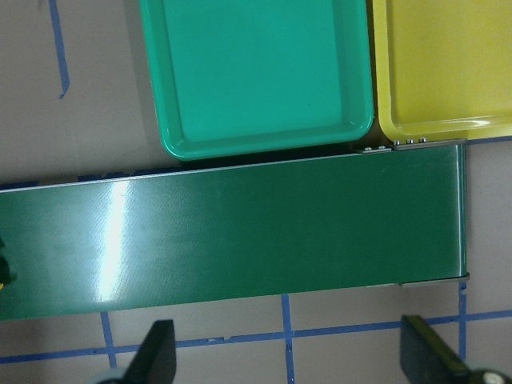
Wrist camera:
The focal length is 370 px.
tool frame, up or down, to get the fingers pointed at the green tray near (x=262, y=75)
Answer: up
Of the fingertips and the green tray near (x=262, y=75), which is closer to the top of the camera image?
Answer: the green tray near (x=262, y=75)
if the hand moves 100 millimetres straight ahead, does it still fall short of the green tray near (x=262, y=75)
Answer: yes
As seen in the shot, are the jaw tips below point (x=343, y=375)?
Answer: no
